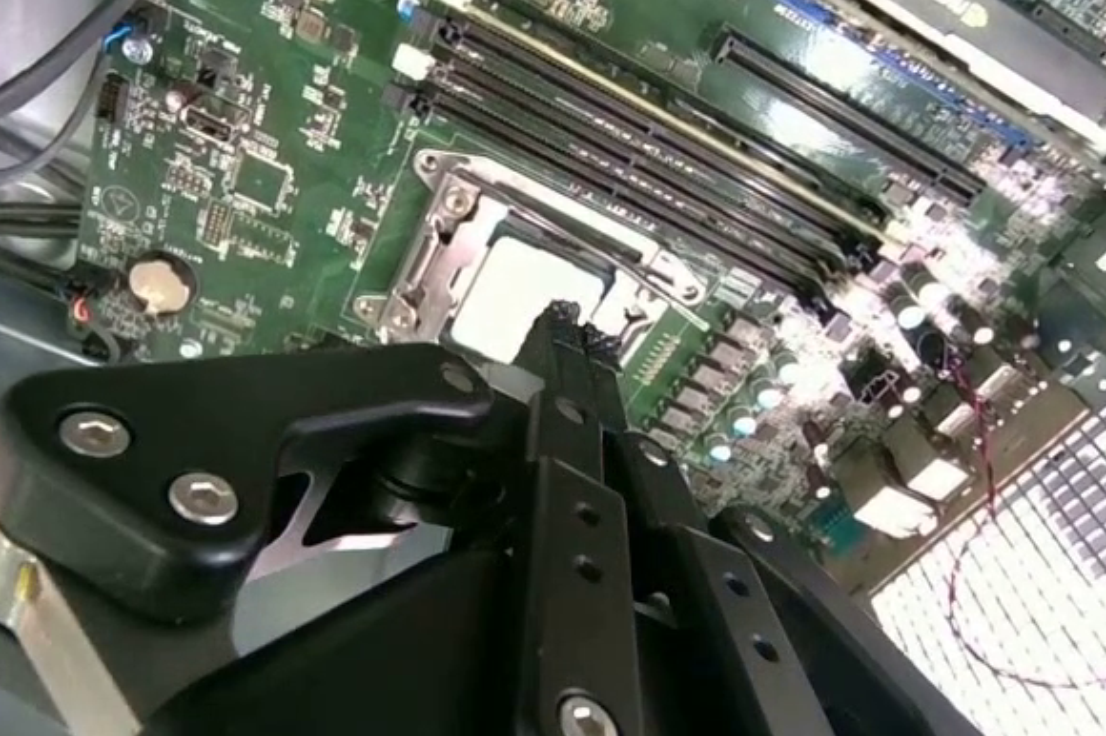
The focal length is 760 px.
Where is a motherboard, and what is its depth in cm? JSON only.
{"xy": [803, 178], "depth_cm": 22.3}
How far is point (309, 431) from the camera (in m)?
0.09
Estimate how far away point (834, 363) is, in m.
0.26
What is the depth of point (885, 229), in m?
0.21
